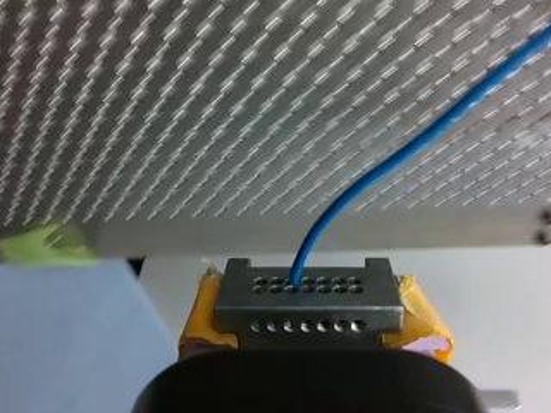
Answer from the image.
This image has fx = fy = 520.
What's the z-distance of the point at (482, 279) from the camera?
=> About 0.708 meters
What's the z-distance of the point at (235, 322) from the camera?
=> About 0.113 meters
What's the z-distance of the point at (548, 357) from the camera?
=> About 0.791 meters
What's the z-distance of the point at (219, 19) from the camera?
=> About 0.291 meters
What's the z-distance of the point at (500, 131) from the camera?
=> About 0.331 meters
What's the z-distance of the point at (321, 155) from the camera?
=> About 0.367 meters
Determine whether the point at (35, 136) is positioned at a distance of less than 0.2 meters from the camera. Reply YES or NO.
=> NO
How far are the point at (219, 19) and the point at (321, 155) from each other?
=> About 0.119 meters
